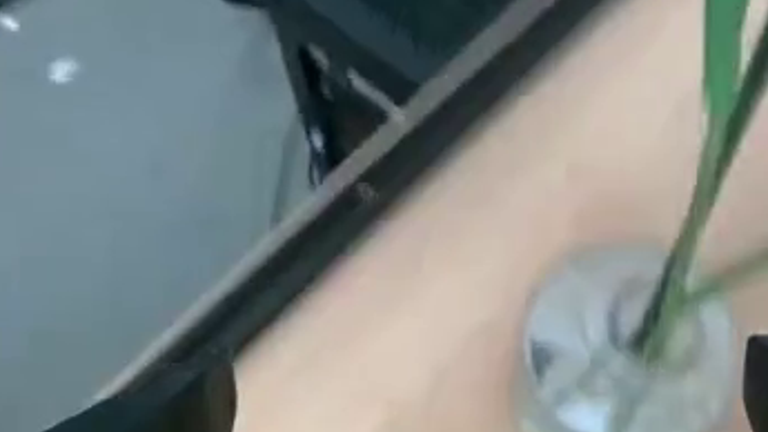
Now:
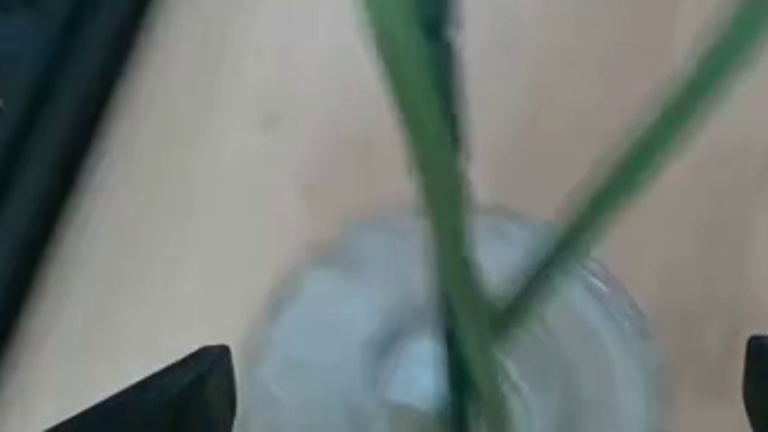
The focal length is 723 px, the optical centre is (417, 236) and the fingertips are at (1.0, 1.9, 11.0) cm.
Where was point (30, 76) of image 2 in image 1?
[430, 105]
